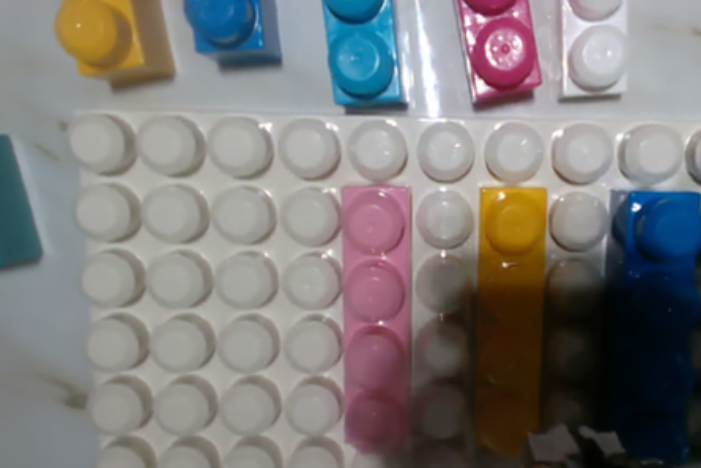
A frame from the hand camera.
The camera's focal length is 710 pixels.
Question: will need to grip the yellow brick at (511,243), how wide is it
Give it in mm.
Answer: Probably around 30 mm.

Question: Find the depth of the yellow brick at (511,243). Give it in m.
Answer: 0.324 m, roughly.

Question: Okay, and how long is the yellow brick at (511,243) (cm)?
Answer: Best guess, 12.7 cm.

